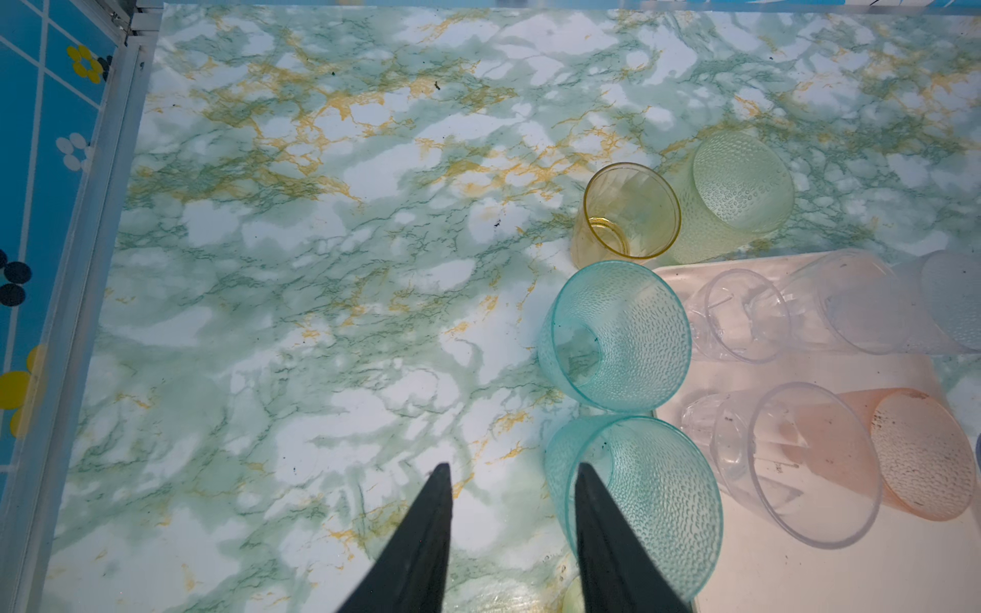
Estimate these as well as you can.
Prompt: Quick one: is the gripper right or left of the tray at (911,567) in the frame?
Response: left

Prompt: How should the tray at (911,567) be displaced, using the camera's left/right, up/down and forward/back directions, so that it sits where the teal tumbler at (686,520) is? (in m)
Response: 0.225 to the left, 0.095 up and 0.090 back

